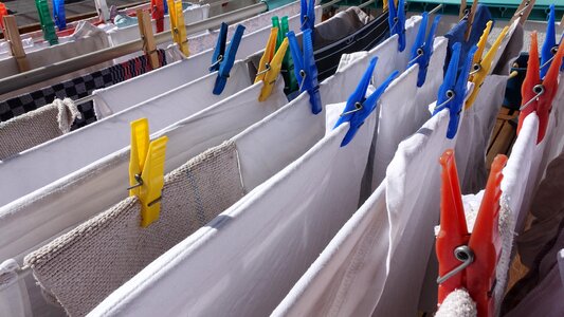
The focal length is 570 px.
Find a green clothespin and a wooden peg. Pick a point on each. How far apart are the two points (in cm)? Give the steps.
Green clothespin: at (287, 57), depth ≈ 55.4 cm
Wooden peg: at (147, 38), depth ≈ 62.0 cm
Gap in the image plane ≈ 15.5 cm
Depth gap = 62.0 - 55.4 = 6.6 cm
Straight-line distance = sqrt(gap in the image plane^2 + depth gap^2) = sqrt(15.5^2 + 6.6^2) = 16.8 cm
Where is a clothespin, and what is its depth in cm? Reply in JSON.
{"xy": [146, 170], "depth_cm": 38.0}
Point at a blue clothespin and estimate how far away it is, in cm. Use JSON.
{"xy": [454, 89], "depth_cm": 46.6}
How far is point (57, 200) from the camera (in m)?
0.404
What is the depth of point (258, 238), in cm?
38.9
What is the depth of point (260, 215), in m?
0.384
